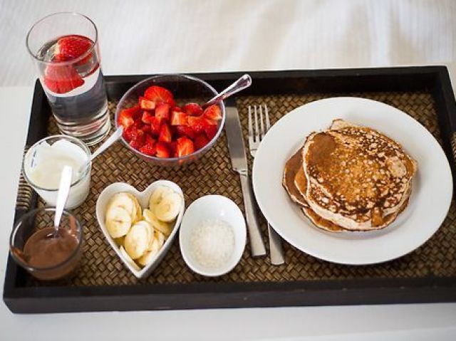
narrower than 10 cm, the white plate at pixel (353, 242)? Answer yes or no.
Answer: no
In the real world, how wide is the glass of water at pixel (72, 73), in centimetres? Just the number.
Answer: 7.7
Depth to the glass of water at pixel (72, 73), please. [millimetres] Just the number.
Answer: 1104
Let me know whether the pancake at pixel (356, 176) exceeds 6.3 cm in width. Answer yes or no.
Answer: yes
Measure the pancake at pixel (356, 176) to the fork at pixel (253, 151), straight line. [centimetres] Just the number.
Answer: 15.0
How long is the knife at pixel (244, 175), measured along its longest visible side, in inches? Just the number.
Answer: 7.7
